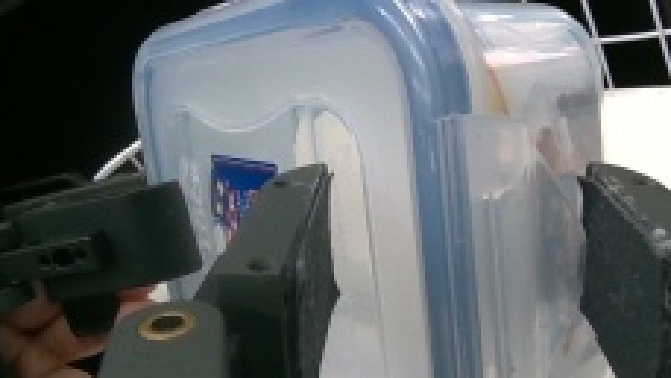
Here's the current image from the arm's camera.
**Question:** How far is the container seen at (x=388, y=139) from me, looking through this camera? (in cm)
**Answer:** approximately 9.8cm

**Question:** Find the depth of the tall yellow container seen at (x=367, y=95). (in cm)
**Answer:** I don't see the tall yellow container anywhere in the frame.

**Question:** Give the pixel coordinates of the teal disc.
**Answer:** No teal disc in view, so I can't say.

